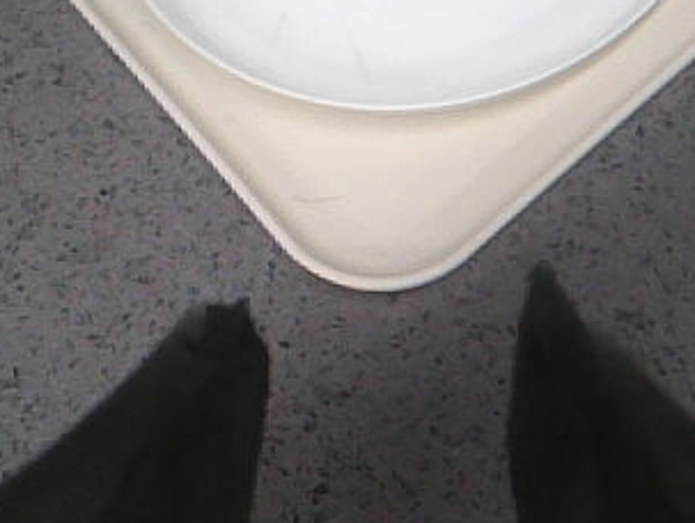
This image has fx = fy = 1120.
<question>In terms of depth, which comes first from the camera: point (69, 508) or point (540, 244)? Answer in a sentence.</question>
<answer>Of point (69, 508) and point (540, 244), the camera is closer to point (69, 508).</answer>
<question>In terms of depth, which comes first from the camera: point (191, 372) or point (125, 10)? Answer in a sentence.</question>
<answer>Of point (191, 372) and point (125, 10), the camera is closer to point (191, 372).</answer>
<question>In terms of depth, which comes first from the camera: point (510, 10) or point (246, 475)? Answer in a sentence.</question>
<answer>Of point (510, 10) and point (246, 475), the camera is closer to point (246, 475).</answer>
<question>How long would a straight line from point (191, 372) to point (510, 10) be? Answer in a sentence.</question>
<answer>The straight-line distance between point (191, 372) and point (510, 10) is 235 mm.</answer>
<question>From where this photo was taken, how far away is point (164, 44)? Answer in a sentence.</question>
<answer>The camera sees point (164, 44) at a depth of 330 mm.</answer>
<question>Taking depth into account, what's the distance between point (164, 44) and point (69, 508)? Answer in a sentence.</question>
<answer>The real-world distance between point (164, 44) and point (69, 508) is approximately 264 mm.</answer>
